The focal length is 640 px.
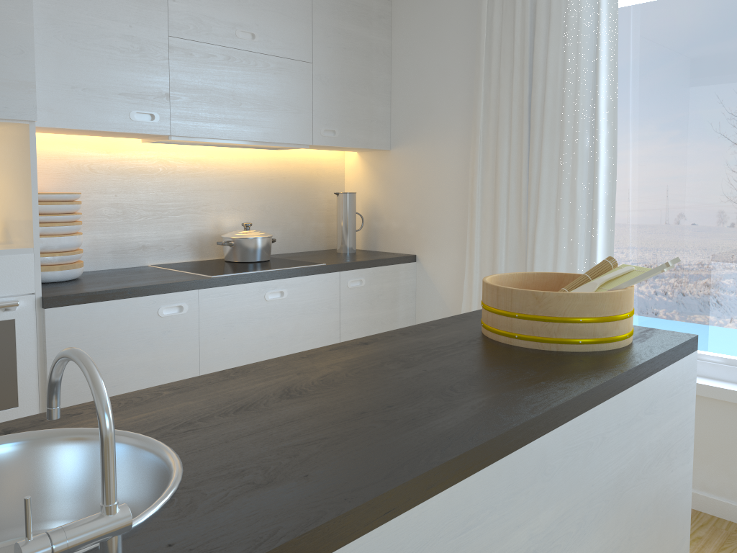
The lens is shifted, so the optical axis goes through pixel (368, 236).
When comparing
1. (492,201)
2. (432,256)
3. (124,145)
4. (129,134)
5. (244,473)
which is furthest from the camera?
(432,256)

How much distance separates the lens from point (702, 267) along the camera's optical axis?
267 cm

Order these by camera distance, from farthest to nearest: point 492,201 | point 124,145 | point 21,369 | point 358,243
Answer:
point 358,243
point 492,201
point 124,145
point 21,369

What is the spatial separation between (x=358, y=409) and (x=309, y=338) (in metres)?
2.03

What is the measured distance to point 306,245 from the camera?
3.81m

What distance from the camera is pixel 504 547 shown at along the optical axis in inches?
39.5

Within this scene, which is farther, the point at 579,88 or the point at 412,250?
the point at 412,250

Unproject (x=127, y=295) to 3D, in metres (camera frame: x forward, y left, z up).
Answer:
(2.41, 0.91, -0.22)

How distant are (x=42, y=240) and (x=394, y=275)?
5.75 feet

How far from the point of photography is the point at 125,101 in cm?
257

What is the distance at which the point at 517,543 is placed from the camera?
1.03m

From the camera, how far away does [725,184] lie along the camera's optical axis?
8.50 feet

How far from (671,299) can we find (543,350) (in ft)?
5.14

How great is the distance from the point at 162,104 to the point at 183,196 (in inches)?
25.1

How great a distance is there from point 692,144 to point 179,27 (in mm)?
2226

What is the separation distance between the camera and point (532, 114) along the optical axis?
2.96 meters

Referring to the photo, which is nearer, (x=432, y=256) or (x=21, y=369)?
(x=21, y=369)

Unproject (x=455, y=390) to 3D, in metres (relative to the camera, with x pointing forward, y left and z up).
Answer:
(1.19, -0.16, -0.29)

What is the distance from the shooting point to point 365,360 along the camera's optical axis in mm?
1395

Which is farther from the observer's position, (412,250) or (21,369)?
(412,250)

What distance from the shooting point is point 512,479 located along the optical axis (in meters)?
1.01

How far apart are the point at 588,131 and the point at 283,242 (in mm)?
1769

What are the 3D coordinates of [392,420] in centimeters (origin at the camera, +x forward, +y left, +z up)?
(103, -4, -30)
